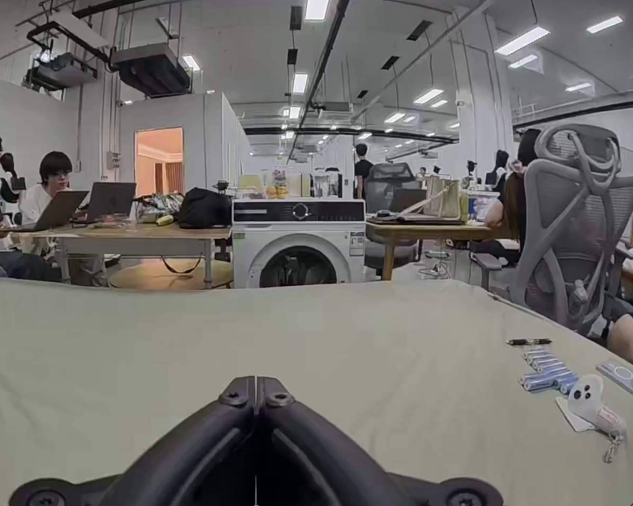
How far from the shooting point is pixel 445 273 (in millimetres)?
3452

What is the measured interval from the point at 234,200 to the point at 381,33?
756.8cm

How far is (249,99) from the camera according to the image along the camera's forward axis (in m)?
7.388

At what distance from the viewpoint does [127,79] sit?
413.3 cm

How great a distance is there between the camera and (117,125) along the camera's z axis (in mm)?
5079

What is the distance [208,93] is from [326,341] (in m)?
6.379

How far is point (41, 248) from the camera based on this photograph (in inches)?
51.35

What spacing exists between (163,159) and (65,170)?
5.238 metres

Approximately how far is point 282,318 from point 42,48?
5.936 metres

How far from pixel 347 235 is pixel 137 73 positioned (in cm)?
519.6

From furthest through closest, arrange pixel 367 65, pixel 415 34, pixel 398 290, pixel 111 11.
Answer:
pixel 367 65, pixel 415 34, pixel 111 11, pixel 398 290

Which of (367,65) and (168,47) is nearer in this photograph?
(168,47)

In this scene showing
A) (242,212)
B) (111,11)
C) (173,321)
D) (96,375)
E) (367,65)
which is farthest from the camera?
(367,65)

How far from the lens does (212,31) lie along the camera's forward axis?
563.3cm

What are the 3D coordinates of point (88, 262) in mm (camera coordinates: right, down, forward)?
(-1257, 57, 1357)

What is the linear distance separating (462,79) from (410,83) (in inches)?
85.83

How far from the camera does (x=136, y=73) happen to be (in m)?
4.049

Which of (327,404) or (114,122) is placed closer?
(327,404)

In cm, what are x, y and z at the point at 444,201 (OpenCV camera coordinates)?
(62.4, -23.9, 139.1)

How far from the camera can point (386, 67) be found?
755.2cm

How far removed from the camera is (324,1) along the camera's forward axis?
3.055m

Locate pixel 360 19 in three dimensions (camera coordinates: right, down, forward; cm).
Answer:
(130.0, -533.3, 569.0)

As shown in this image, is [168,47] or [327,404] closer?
[327,404]
